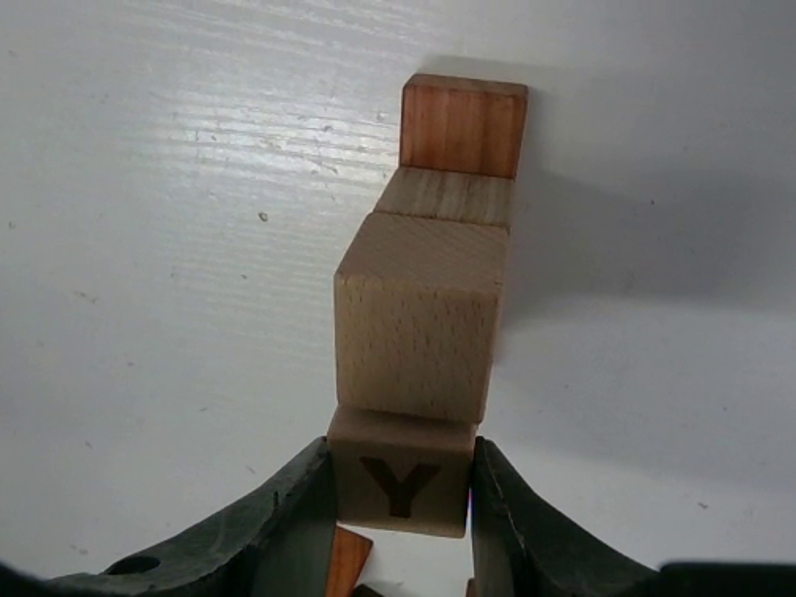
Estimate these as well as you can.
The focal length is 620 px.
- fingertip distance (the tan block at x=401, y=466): 19 mm
